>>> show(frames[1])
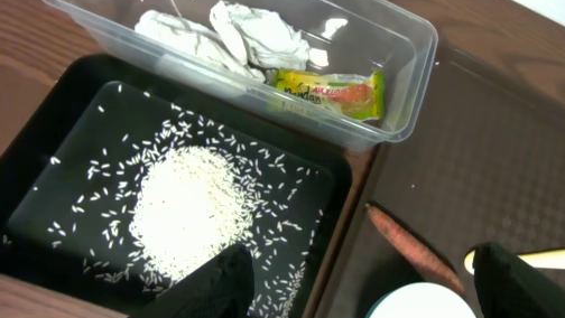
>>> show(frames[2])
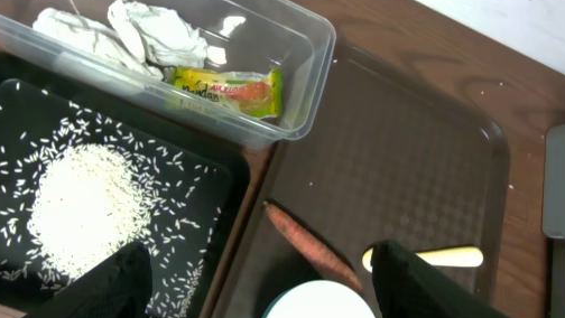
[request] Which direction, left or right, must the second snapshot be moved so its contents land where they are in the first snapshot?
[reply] right
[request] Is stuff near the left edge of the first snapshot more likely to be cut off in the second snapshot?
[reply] yes
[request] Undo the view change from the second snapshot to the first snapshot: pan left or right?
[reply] right
